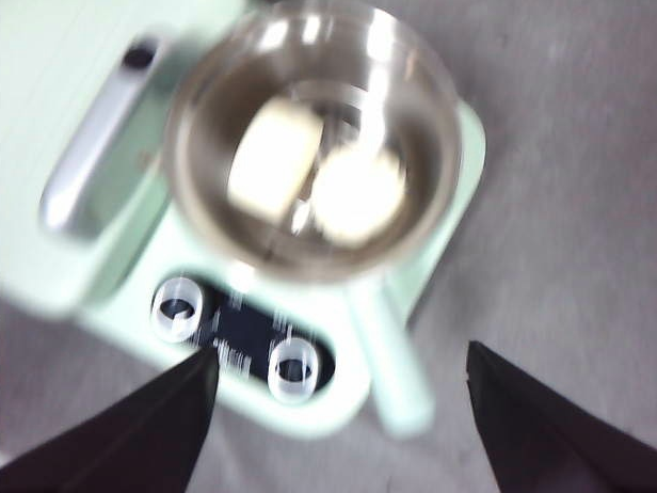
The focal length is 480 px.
camera distance: the steel bowl at pixel (206,133) less than the spot at pixel (481,21)? Answer in JSON. Answer: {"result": true}
How far back from the lens is the spot at pixel (52,468) (millimetres)? Answer in JSON. Answer: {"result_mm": 73}
Which is closest to the camera between the spot at pixel (393,424) and the spot at pixel (468,150)? Answer in JSON. Answer: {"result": "spot at pixel (393,424)"}
How much is the distance from the steel bowl at pixel (206,133) to the spot at pixel (52,468) (millimetres)? Answer in JSON. Answer: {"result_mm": 204}
Range to the spot at pixel (81,111) (millimetres)? Answer in JSON. Answer: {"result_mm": 303}
Can you measure the spot at pixel (524,431) to the spot at pixel (322,342) (millimetres)? Answer in JSON. Answer: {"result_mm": 239}
Is it more than 180 mm from the camera to the spot at pixel (322,342)? Answer in JSON. Answer: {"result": true}
